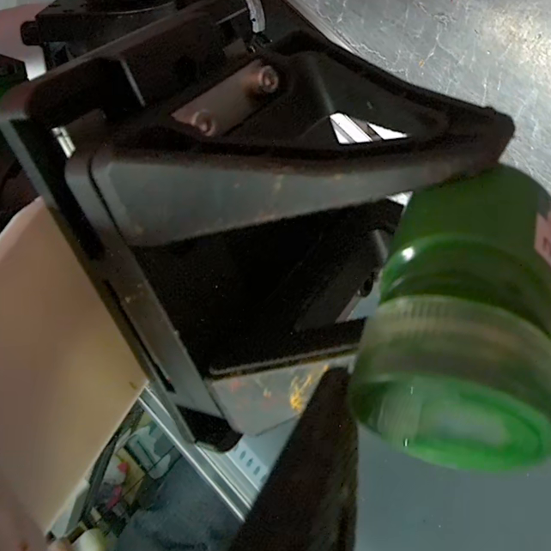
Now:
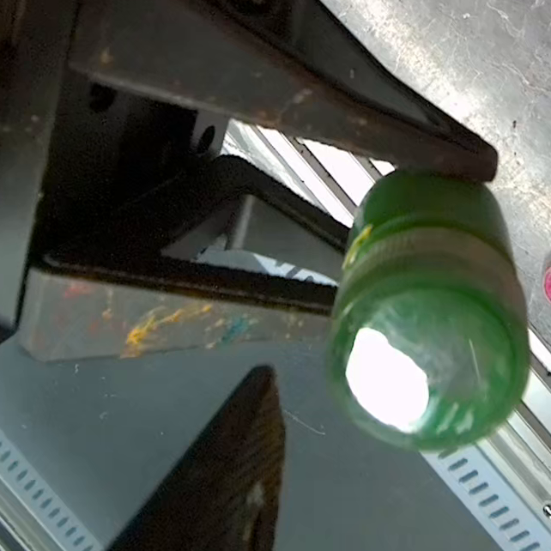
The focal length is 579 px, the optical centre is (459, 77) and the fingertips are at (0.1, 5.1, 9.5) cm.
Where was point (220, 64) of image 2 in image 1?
[208, 192]
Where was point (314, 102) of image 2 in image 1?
[291, 182]
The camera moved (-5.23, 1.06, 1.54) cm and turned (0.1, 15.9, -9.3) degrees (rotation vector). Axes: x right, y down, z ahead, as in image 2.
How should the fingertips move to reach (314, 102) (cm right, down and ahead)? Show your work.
Match in image 1: (291, 182)
Lens distortion: small
With the camera's turn undone = (291, 182) rotated by (-0.1, -15.9, 9.3) degrees = (79, 151)
Parallax in x = 79 - 314 = -235 px
Pixels from centre = 79 - 459 = -380 px
Depth = (focal length × move right - pixels from centre × move ahead) / parallax = (579 × (-5.23) - (-380) × 1.54) / (-235) = (-3028.17 - (-585.2)) / (-235) = -2442.97 / (-235) = 10.4 cm
Right of the camera = (x - centre x) × depth / focal length = (314 - 459) × 10.4 / 579 = -2.6 cm
Down from the camera = (y - centre y) × depth / focal length = (102 - 77) × 10.4 / 579 = 0.4 cm
Offset = (right, down, depth) - fingertips = (-2.6, 0.4, 10.4) - (0.1, 5.1, 9.5) = (-2.7, -4.7, 0.9) cm
Is that point where the fingertips would close? no
